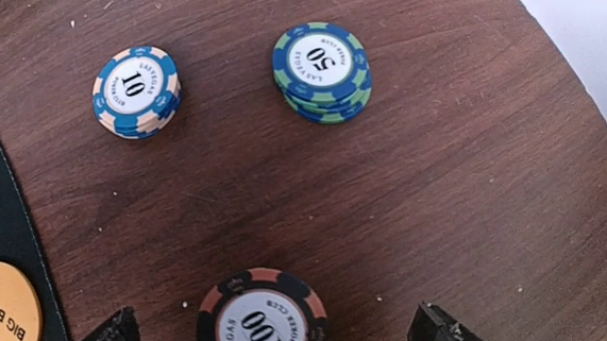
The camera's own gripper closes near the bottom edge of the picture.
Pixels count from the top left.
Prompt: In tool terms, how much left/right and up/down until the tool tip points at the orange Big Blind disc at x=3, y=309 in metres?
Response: 0.122 m left / 0.031 m down

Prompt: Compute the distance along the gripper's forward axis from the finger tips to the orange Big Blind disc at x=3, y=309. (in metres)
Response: 0.015 m

